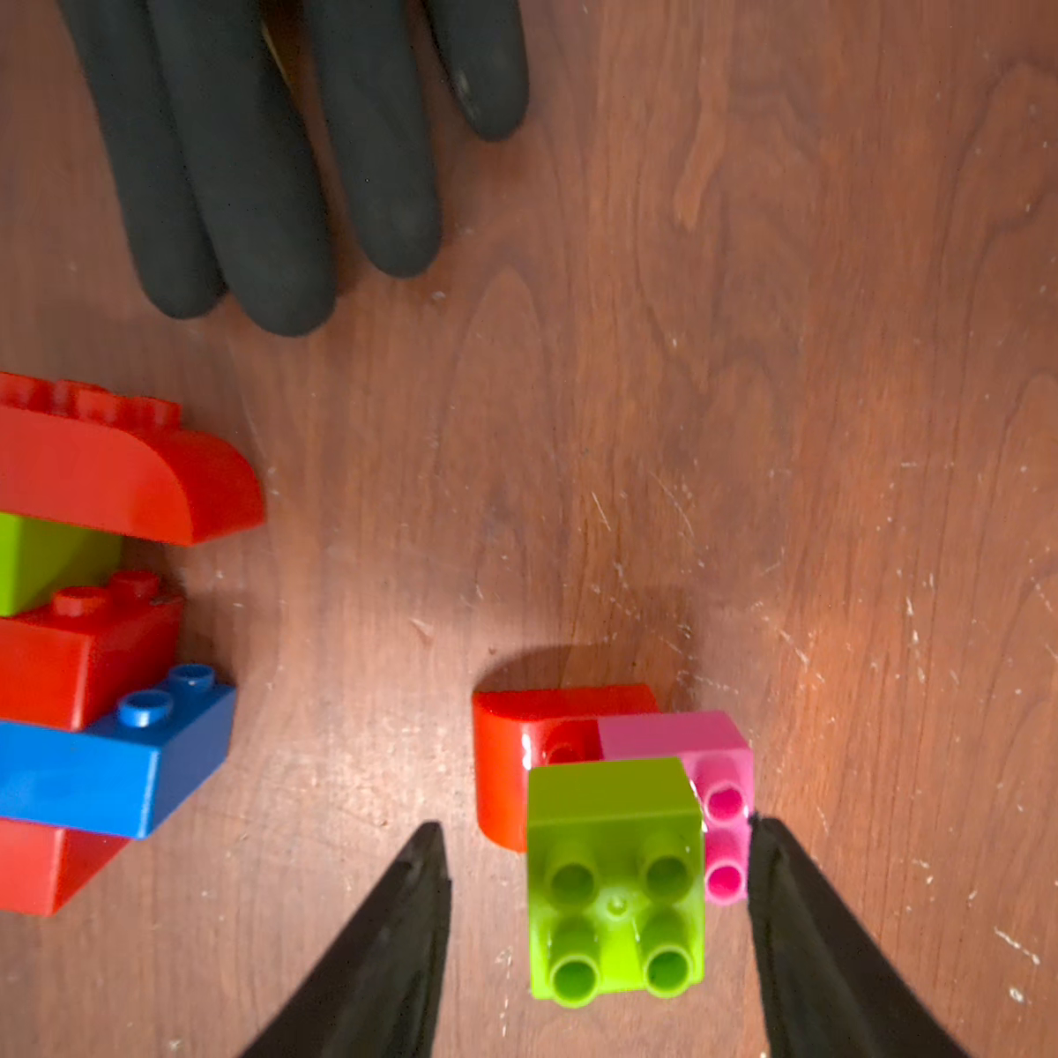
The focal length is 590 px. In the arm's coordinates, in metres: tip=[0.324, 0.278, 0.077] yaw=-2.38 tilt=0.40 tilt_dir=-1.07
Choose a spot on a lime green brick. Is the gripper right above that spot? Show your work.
Lime green brick: pixel (614, 881)
Going straight down, the gripper lands at: (608, 853)
Gap right in the image ≈ 0.001 m
Gap up in the image ≈ -0.004 m
Image right, in the arm's axes = (cos(yaw), sin(yaw)) = (cos(-2.38), sin(-2.38)) = (-0.724, -0.690)
Image up, in the arm's axes = (-sin(yaw), cos(yaw)) = (0.690, -0.724)
Move = gap right × image right + gap up × image up = 0.001 × (-0.724, -0.690) + (-0.004) × (0.690, -0.724) = (-0.003, 0.002) m
Target = tip + move = (0.324, 0.278) + (-0.003, 0.002) = (0.321, 0.280) m
Length of the move = √((-0.003)² + 0.002²) = 0.004 m
Lined up (within 0.02 m)? 0.004 < 0.02, so yes
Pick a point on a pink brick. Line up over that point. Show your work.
Pink brick: pixel (717, 778)
Going straight down, the gripper lands at: (608, 853)
Gap right in the image ≈ 0.025 m
Gap up in the image ≈ -0.002 m
Image right, in the arm's axes = (cos(yaw), sin(yaw)) = (cos(-2.38), sin(-2.38)) = (-0.724, -0.690)
Image up, in the arm's axes = (-sin(yaw), cos(yaw)) = (0.690, -0.724)
Move = gap right × image right + gap up × image up = 0.025 × (-0.724, -0.690) + (-0.002) × (0.690, -0.724) = (-0.019, -0.016) m
Target = tip + move = (0.324, 0.278) + (-0.019, -0.016) = (0.305, 0.262) m
Length of the move = √((-0.019)² + (-0.016)²) = 0.025 m
Lined up already (within 0.02 m)? 0.025 ≥ 0.02, so no
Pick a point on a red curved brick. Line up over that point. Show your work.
Red curved brick: pixel (510, 760)
Going straight down, the gripper lands at: (608, 853)
Gap right in the image ≈ -0.018 m
Gap up in the image ≈ -0.006 m, after correcting for the viewing angle (in raw pixels, the point is above the landing spot)
Image right, in the arm's axes = (cos(yaw), sin(yaw)) = (cos(-2.38), sin(-2.38)) = (-0.724, -0.690)
Image up, in the arm's axes = (-sin(yaw), cos(yaw)) = (0.690, -0.724)
Move = gap right × image right + gap up × image up = -0.018 × (-0.724, -0.690) + (-0.006) × (0.690, -0.724) = (0.009, 0.017) m
Target = tip + move = (0.324, 0.278) + (0.009, 0.017) = (0.333, 0.295) m
Length of the move = √(0.009² + 0.017²) = 0.019 m
Lined up already (within 0.02 m)? 0.019 < 0.02, so yes
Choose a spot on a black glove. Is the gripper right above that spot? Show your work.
Black glove: pixel (264, 166)
Going straight down, the gripper lands at: (608, 853)
Gap right in the image ≈ -0.067 m
Gap up in the image ≈ 0.115 m
Image right, in the arm's axes = (cos(yaw), sin(yaw)) = (cos(-2.38), sin(-2.38)) = (-0.724, -0.690)
Image up, in the arm's axes = (-sin(yaw), cos(yaw)) = (0.690, -0.724)
Move = gap right × image right + gap up × image up = -0.067 × (-0.724, -0.690) + 0.115 × (0.690, -0.724) = (0.128, -0.037) m
Target = tip + move = (0.324, 0.278) + (0.128, -0.037) = (0.452, 0.241) m
Length of the move = √(0.128² + (-0.037)²) = 0.133 m
Lined up (within 0.02 m)? 0.133 ≥ 0.02, so no
